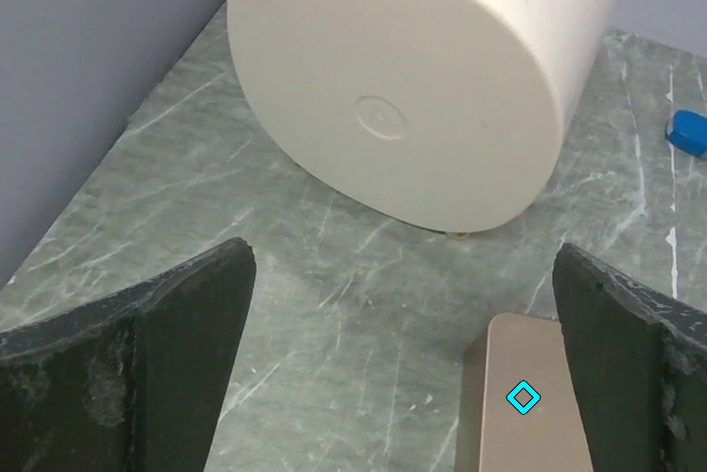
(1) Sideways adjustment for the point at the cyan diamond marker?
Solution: 0.069 metres right
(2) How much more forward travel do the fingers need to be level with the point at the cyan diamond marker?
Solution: 0.026 metres
